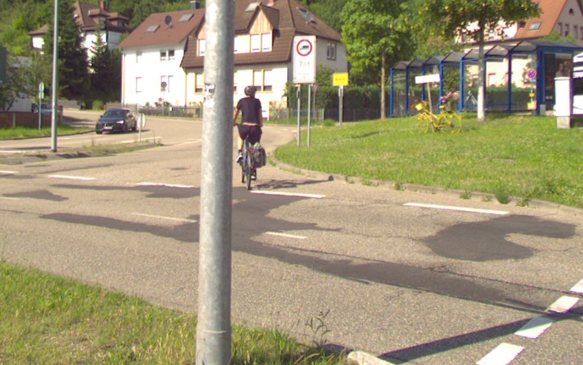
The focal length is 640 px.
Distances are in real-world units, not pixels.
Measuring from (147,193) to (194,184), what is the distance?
152 cm

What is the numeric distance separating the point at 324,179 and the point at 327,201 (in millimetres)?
3023

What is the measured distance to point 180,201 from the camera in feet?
32.7

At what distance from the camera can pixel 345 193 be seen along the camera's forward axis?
1086 cm

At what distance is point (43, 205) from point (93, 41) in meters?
70.9

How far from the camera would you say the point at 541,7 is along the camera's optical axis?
792 inches

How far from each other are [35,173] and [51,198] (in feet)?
16.3

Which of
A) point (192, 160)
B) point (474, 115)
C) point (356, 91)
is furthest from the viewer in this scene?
point (356, 91)

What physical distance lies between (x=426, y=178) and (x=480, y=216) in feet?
10.7

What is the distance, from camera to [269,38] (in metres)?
53.0

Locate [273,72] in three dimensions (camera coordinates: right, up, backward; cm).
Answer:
(-158, 897, -5306)

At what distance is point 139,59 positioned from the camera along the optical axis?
6141 centimetres

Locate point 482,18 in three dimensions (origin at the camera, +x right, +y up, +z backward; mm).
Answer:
(6245, 5275, -21376)

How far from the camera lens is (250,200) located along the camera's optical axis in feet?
32.7

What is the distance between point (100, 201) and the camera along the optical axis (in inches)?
393

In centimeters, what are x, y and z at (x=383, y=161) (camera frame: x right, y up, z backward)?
(196, 46, -1418)

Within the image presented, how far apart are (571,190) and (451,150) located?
5208mm

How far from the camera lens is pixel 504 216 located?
27.7 feet

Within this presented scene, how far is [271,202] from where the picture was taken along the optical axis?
9729 mm

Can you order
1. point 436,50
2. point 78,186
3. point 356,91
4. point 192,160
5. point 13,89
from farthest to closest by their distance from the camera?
point 436,50 > point 356,91 > point 13,89 > point 192,160 > point 78,186

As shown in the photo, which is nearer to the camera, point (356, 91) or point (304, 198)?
point (304, 198)

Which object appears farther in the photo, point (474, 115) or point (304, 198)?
point (474, 115)

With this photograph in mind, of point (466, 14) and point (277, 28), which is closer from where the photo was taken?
point (466, 14)
